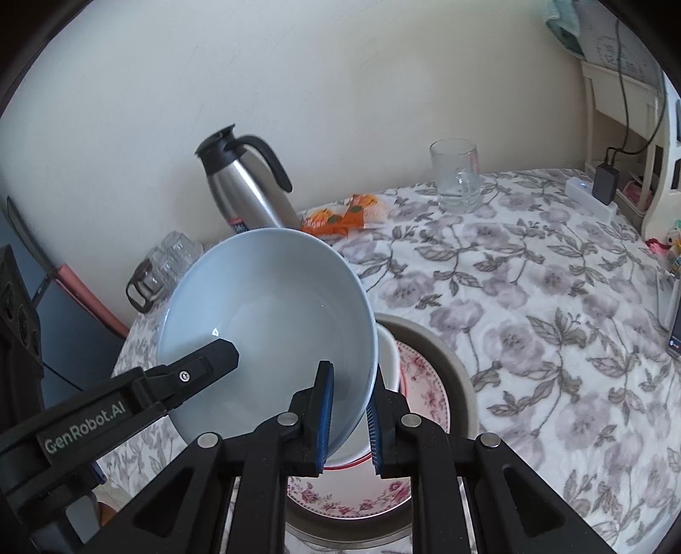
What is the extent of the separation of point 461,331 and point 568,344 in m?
0.139

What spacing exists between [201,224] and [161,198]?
16.1 cm

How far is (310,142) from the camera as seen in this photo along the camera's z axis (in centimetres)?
48.4

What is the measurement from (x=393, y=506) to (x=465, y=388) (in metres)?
0.113

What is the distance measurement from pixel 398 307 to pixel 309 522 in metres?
0.270

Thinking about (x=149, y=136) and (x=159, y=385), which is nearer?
(x=159, y=385)

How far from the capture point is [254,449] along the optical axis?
62mm

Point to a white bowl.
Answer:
(390,353)

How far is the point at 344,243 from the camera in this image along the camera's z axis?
454mm

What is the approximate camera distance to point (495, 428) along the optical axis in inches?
8.08

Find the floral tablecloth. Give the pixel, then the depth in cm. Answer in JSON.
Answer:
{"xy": [531, 298], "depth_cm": 26.7}

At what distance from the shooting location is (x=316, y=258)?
0.123 meters

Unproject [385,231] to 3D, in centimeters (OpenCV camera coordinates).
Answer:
(6.8, -11.7, 43.0)

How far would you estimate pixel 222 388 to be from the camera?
0.425 feet

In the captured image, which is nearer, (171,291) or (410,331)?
(410,331)

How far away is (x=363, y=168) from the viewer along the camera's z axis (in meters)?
0.523

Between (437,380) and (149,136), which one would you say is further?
(149,136)

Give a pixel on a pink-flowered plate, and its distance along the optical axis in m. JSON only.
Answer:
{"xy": [425, 383], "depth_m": 0.222}

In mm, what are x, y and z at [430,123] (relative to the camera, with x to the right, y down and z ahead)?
(174, -361, 425)

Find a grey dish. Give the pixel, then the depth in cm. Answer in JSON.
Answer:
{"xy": [452, 363], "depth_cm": 21.0}

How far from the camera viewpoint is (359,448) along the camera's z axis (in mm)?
121
